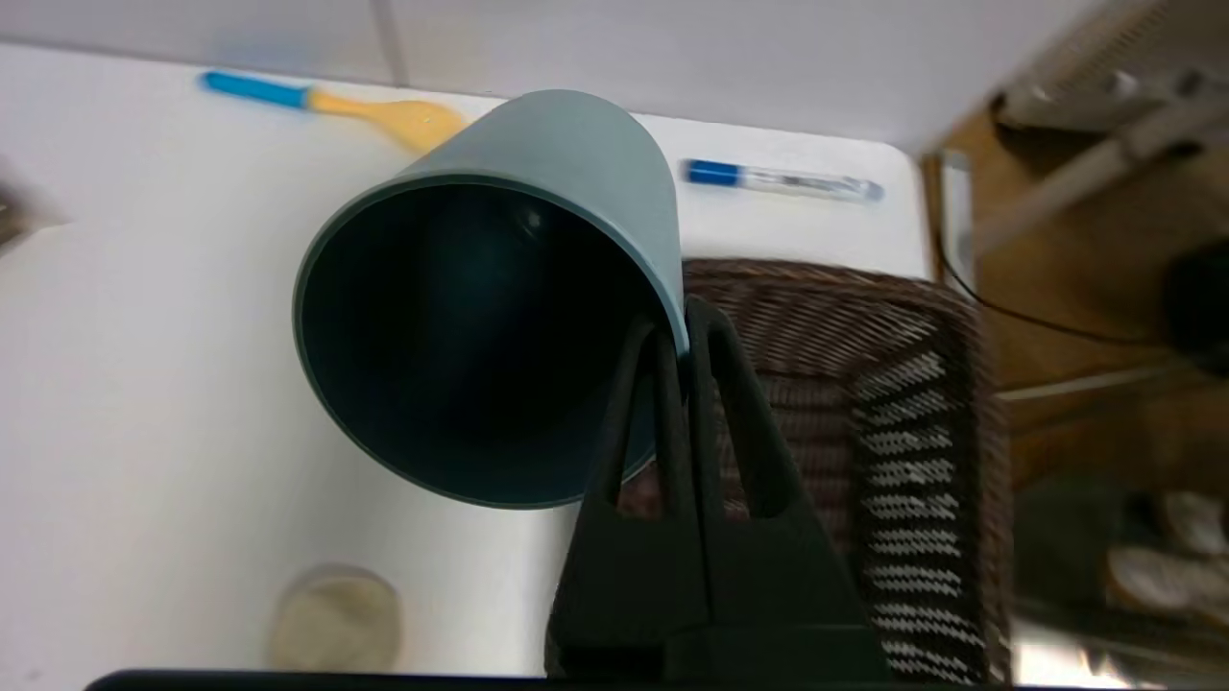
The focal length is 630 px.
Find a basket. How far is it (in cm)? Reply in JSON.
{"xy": [864, 316], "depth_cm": 39.8}
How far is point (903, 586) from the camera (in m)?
0.383
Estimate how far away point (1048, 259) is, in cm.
116.9
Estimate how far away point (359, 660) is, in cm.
34.7
